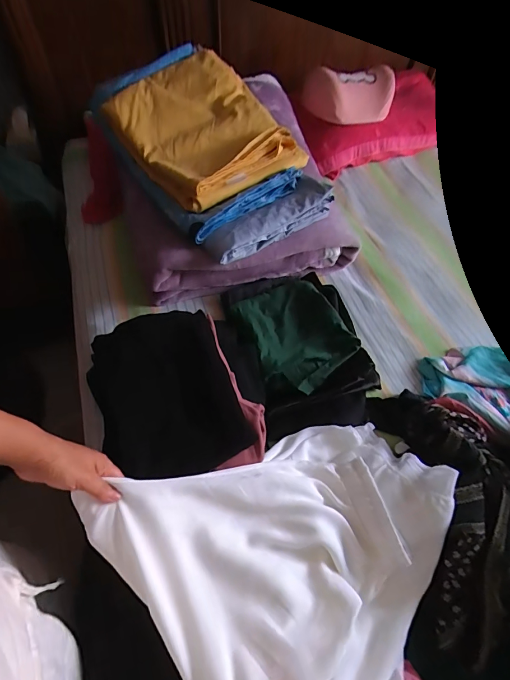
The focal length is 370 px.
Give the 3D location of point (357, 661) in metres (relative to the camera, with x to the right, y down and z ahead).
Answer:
(0.133, 0.417, 0.483)

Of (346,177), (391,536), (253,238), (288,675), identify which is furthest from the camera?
(346,177)

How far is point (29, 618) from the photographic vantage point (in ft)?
1.142

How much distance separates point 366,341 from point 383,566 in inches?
17.25

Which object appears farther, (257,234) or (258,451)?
(257,234)

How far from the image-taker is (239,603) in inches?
18.86

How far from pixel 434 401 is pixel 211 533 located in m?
0.475

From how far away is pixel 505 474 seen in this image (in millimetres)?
607

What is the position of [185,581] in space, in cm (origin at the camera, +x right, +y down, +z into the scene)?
(-8.9, 31.0, 47.7)

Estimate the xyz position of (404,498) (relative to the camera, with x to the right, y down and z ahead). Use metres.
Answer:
(0.230, 0.244, 0.574)

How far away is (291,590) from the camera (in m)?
0.501

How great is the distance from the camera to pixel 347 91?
113.3cm

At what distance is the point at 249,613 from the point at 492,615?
1.074 feet

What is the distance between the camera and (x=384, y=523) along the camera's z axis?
0.555m

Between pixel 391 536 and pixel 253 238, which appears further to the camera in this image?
pixel 253 238

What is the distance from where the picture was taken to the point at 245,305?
2.653 ft

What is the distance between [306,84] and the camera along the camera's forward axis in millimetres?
1130

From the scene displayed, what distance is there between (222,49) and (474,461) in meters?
1.393

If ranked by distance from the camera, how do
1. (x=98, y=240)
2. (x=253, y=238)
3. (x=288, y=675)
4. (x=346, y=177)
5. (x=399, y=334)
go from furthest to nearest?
(x=346, y=177), (x=98, y=240), (x=399, y=334), (x=253, y=238), (x=288, y=675)

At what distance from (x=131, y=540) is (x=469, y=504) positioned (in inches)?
19.17

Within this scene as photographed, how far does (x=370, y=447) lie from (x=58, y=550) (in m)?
0.749

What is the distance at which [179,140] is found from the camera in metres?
0.826

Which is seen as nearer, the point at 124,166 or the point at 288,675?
the point at 288,675
